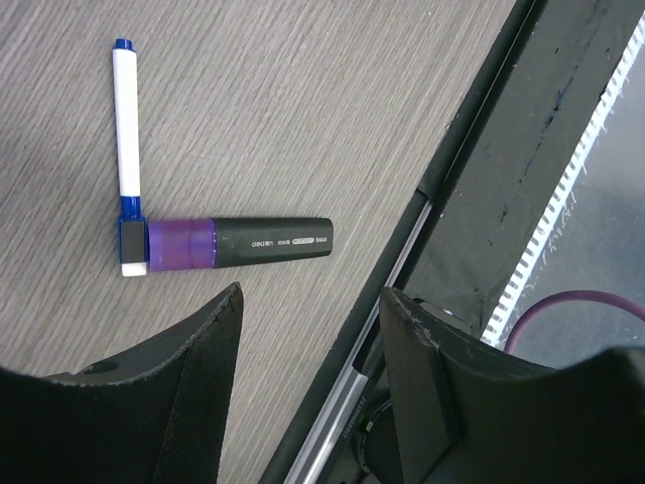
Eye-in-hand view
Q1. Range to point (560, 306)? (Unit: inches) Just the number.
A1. 15.2

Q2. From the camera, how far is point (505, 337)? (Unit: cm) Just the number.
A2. 35.5

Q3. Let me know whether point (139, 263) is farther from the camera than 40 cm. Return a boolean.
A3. False

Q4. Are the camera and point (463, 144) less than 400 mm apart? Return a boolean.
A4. True

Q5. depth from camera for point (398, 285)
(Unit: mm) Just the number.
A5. 296

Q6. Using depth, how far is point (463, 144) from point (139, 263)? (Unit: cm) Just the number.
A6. 24.5

